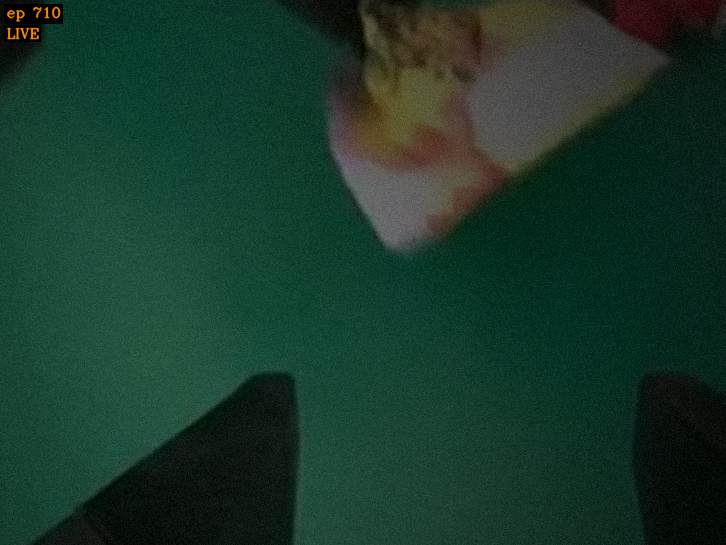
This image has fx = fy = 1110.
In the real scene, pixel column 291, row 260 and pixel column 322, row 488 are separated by 58 millimeters, point to point.
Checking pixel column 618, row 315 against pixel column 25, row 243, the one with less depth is pixel column 618, row 315.
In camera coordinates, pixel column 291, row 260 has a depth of 275 millimeters.
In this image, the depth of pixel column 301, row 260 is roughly 274 millimeters.
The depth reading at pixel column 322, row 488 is 249 millimeters.
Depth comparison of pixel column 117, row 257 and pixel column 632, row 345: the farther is pixel column 117, row 257.
